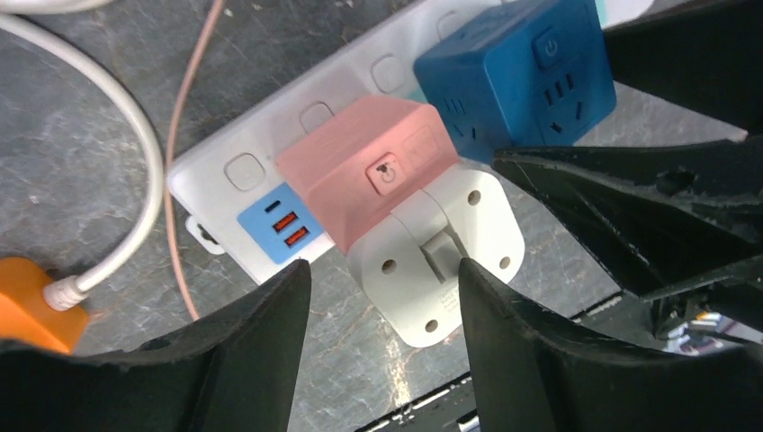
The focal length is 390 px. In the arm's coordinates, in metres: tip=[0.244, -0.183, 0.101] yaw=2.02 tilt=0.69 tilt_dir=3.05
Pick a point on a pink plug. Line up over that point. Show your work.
Pink plug: at (380, 150)
Going straight down, the gripper lands at: (382, 265)
Gap right in the image ≈ 0.001 m
Gap up in the image ≈ 0.044 m
Image right, in the arm's axes = (cos(yaw), sin(yaw)) = (cos(2.02), sin(2.02)) = (-0.434, 0.901)
Image up, in the arm's axes = (-sin(yaw), cos(yaw)) = (-0.901, -0.434)
Move = gap right × image right + gap up × image up = 0.001 × (-0.434, 0.901) + 0.044 × (-0.901, -0.434) = (-0.040, -0.018) m
New position = tip + move = (0.244, -0.183) + (-0.040, -0.018) = (0.204, -0.201) m
Length of the move = √((-0.040)² + (-0.018)²) = 0.044 m
Lined up to begin with (within 0.02 m)? 0.044 ≥ 0.02, so no
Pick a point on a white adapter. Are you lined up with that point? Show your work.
White adapter: at (452, 224)
Going straight down, the gripper lands at: (382, 265)
Gap right in the image ≈ 0.023 m
Gap up in the image ≈ 0.018 m
Image right, in the arm's axes = (cos(yaw), sin(yaw)) = (cos(2.02), sin(2.02)) = (-0.434, 0.901)
Image up, in the arm's axes = (-sin(yaw), cos(yaw)) = (-0.901, -0.434)
Move = gap right × image right + gap up × image up = 0.023 × (-0.434, 0.901) + 0.018 × (-0.901, -0.434) = (-0.026, 0.013) m
New position = tip + move = (0.244, -0.183) + (-0.026, 0.013) = (0.218, -0.170) m
Length of the move = √((-0.026)² + 0.013²) = 0.029 m
Lined up (within 0.02 m)? 0.029 ≥ 0.02, so no
